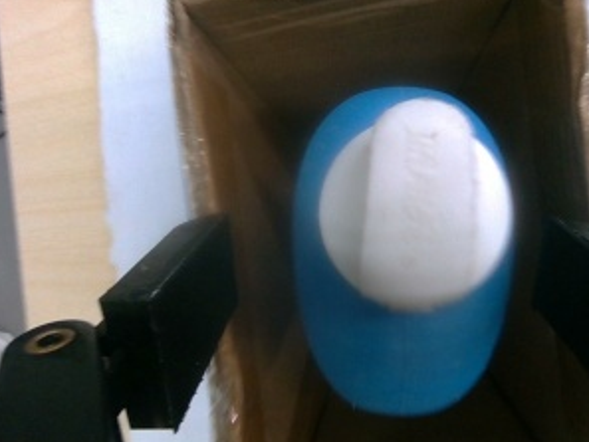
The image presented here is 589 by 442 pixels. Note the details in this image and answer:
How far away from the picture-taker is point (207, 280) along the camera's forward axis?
8.7cm

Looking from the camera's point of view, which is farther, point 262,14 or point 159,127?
point 159,127

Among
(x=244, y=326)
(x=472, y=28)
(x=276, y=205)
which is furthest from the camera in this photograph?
(x=276, y=205)

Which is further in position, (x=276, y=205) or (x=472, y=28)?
(x=276, y=205)

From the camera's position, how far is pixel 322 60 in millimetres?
146

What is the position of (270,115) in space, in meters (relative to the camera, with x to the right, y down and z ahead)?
(-0.009, -0.043, 0.178)

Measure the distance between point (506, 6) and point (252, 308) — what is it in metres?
0.115

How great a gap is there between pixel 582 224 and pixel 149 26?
30.1 centimetres

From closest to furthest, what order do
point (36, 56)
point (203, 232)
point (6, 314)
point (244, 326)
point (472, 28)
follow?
1. point (203, 232)
2. point (244, 326)
3. point (472, 28)
4. point (36, 56)
5. point (6, 314)

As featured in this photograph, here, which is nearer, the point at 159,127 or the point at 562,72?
the point at 562,72

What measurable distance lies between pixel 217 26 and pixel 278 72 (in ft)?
0.113

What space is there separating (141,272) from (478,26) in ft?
0.399

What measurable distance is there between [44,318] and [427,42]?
314mm

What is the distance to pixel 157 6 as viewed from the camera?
30.3 centimetres

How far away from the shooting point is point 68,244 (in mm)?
320

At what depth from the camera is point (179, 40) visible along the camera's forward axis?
113 mm

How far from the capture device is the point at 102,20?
31.3cm

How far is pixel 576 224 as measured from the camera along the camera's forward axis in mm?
81

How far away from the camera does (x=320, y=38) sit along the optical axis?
13.2cm

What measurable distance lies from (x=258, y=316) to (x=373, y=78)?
0.098 m

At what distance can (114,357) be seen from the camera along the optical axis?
2.75 inches

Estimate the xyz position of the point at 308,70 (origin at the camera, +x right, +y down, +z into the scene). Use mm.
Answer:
(5, -53, 152)

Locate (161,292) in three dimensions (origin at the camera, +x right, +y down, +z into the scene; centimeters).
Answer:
(-2.1, 1.1, 7.1)
